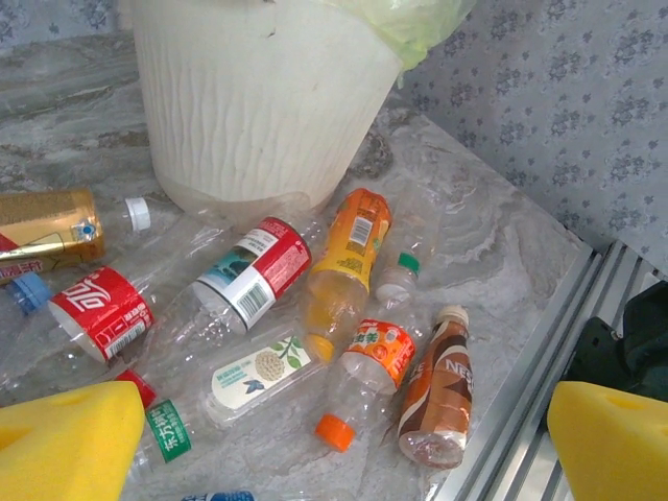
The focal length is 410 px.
1. Is the separation between the white-labelled bottle at (245, 379) and the camera under 180 mm? (Y/N)
N.
2. Find the distance between the spot at pixel (408, 223) and the camera.
511 mm.
3. what depth is the gold bottle at (52, 223) at
324 mm.
4. If you measured straight from the spot at pixel (609, 382) to the white-labelled bottle at (245, 379) with a ruler, what would you get?
381 mm.
5. Distance between the brown bottle at (438, 387) and the gold bottle at (52, 223) please
346 mm.
6. How long would a straight line from the orange cap at (335, 432) to the spot at pixel (169, 233) be?
227 mm.
7. Say the depth of the orange cap at (335, 432).
330 mm.
8. Please estimate how far the spot at pixel (57, 343) lies from the spot at pixel (408, 223).
378 mm.
